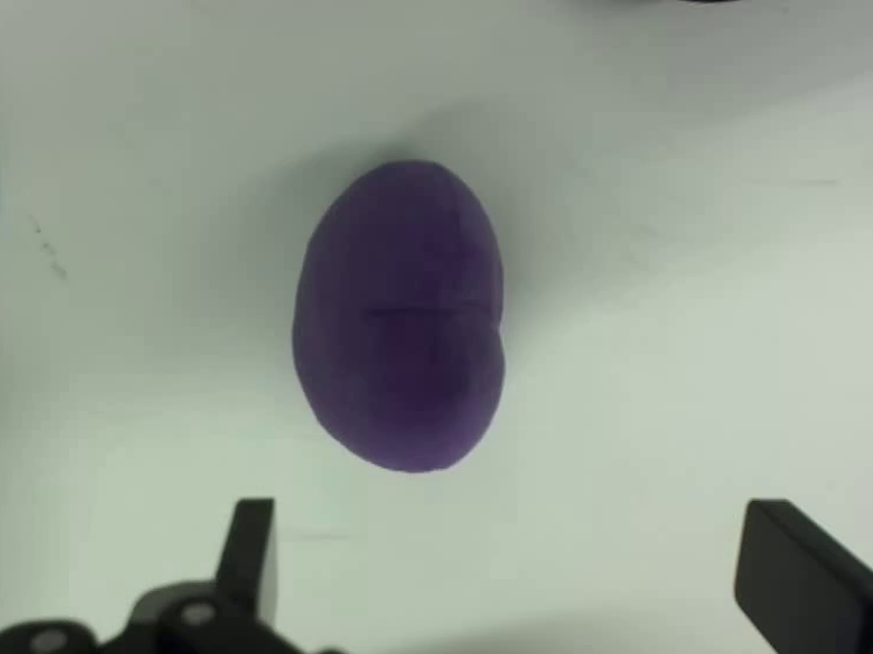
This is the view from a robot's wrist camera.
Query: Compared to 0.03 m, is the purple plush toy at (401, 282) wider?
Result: Yes.
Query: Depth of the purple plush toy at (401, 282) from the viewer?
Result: 21.9 cm.
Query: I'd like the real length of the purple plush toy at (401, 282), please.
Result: 8.5 cm.
